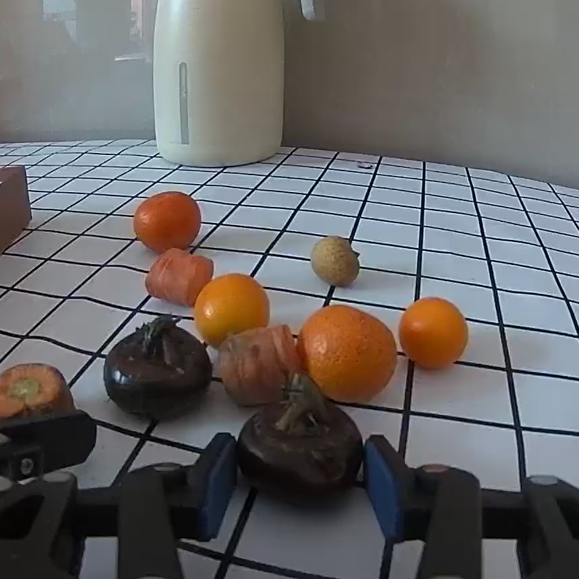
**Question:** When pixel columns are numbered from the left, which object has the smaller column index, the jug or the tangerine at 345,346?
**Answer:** The jug.

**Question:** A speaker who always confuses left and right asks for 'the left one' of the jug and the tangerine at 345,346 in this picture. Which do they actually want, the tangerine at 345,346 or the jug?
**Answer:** The tangerine.

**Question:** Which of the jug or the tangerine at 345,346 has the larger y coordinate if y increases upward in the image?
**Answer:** The jug.

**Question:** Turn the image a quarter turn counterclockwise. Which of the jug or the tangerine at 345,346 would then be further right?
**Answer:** The tangerine.

